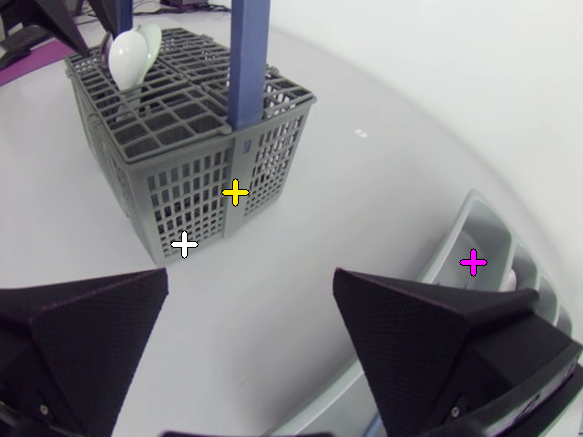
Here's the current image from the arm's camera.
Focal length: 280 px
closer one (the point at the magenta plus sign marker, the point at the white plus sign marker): The point at the white plus sign marker.
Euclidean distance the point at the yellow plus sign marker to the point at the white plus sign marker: 60 millimetres.
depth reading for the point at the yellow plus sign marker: 197 millimetres.
